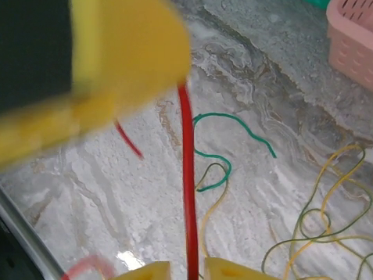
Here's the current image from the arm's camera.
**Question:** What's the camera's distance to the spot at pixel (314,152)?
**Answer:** 28.8 centimeters.

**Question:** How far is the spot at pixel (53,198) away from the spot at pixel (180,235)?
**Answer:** 16.6 centimeters.

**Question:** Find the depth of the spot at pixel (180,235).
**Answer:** 30.3 centimeters.

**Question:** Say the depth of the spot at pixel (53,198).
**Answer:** 36.0 centimeters.

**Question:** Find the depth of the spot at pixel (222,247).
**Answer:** 28.7 centimeters.

